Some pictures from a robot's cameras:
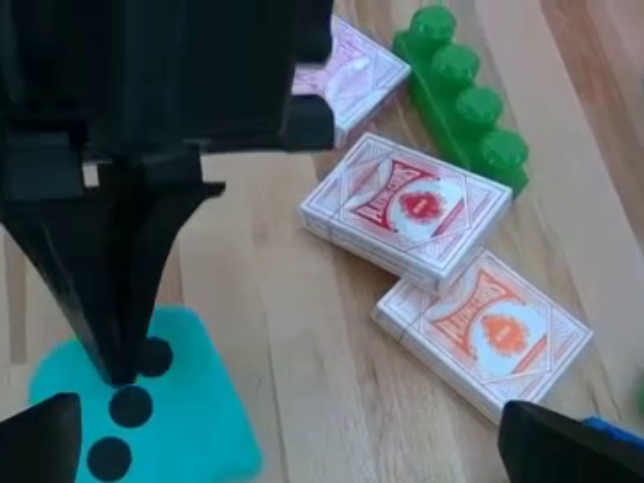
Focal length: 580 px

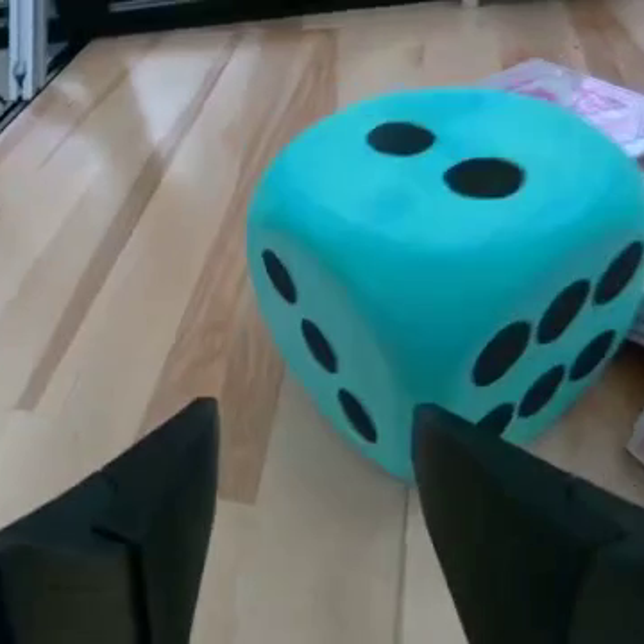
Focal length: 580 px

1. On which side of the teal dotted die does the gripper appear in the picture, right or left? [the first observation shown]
Right.
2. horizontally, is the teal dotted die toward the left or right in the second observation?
Right.
